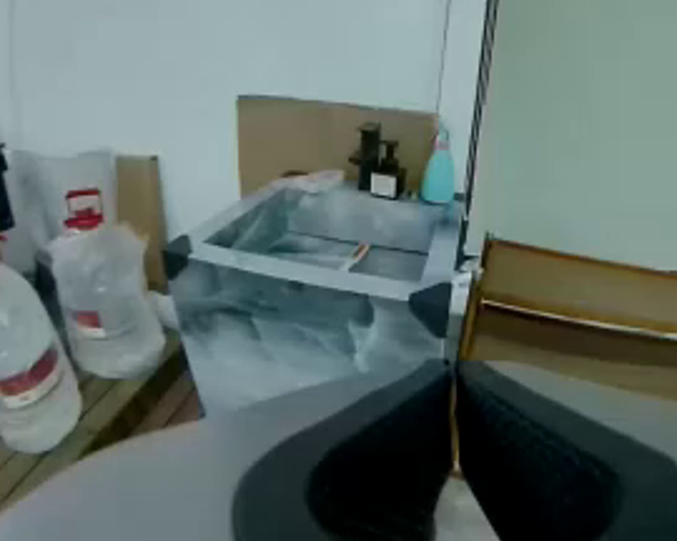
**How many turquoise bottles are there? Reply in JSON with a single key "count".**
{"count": 1}

**In this image, which is closer: the spot at (419, 289) or the spot at (186, 256)?**
the spot at (419, 289)

**From the camera, how far is the point at (364, 256) in cm?**
about 92.5 centimeters

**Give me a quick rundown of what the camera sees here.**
A grey marbled utility basin with dark corners stands against a pale wall, with a few bottles along its back rim and a brown board behind it. Large clear plastic jugs sit on wooden slats to the left, and a brown-framed piece stands on the right. The dark gripper jaws are in the foreground at the bottom.

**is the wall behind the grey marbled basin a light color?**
Yes, it's pale, whitish.

